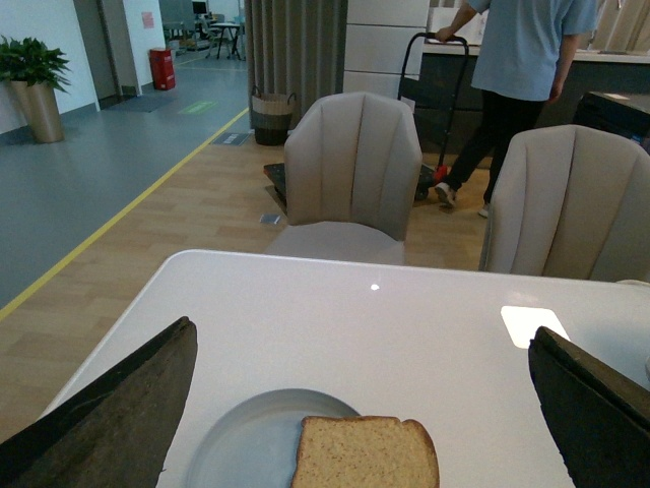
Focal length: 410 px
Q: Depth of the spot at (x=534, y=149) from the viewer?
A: around 1081 mm
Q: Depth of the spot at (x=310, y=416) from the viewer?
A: around 453 mm
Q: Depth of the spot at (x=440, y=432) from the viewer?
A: around 473 mm
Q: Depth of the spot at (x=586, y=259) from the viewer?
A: around 1158 mm
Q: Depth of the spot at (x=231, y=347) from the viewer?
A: around 589 mm
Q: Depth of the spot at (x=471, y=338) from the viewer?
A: around 618 mm
